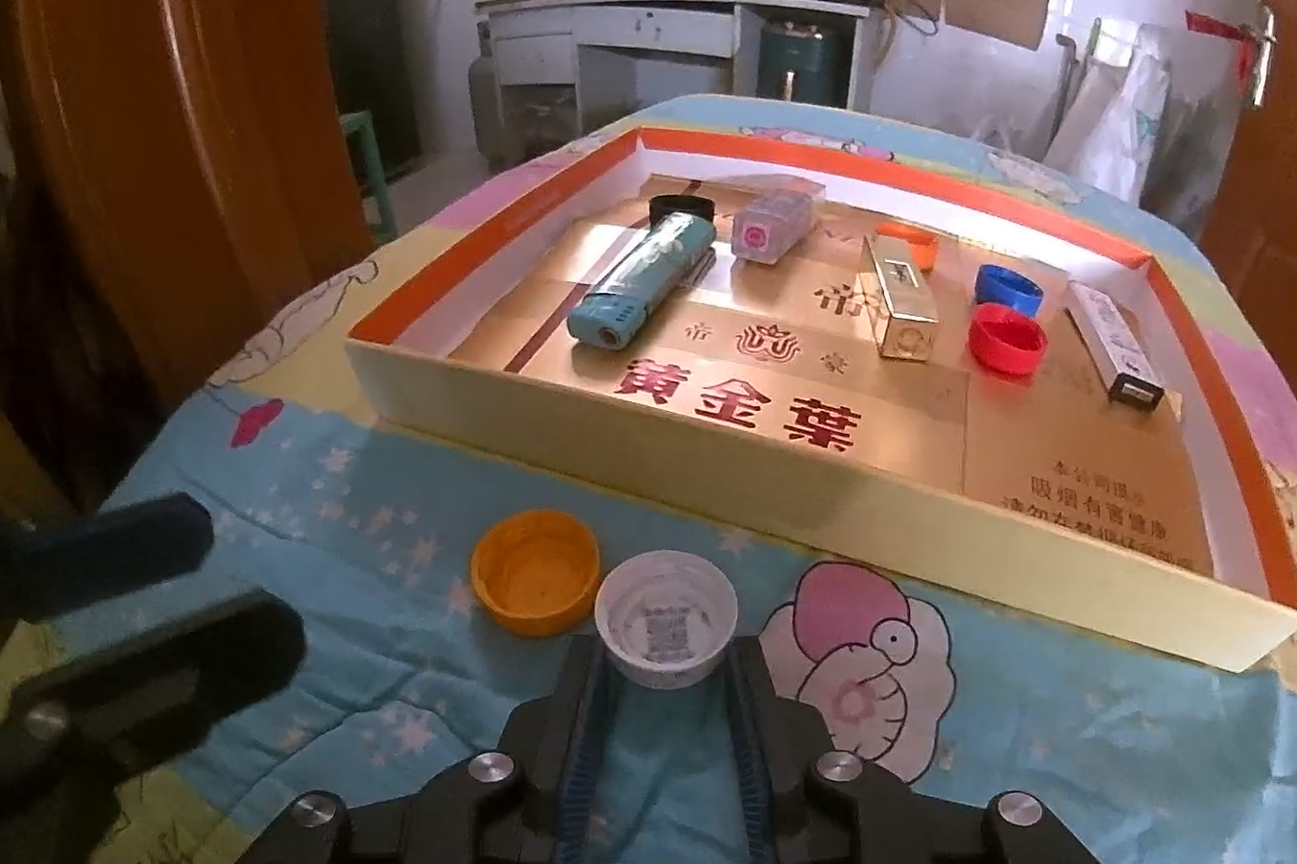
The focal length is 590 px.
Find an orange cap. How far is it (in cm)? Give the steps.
Location: (536, 571)
Edges: (472, 589), (600, 559)
Size in pixels = sqrt((600 - 472)^2 + (589 - 559)^2) = 131 px
Actual size ≈ 3.1 cm
Depth = focal length * actual size / size in pixels = 590 * 3.1 / 131 = 14.0 cm
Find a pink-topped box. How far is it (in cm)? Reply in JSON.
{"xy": [772, 226], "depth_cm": 21.5}
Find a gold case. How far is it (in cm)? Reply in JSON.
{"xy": [902, 303], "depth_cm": 17.9}
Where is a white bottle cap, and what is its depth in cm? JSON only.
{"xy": [665, 618], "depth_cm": 12.9}
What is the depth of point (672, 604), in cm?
13.0
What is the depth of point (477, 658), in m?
0.128
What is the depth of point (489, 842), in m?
0.067
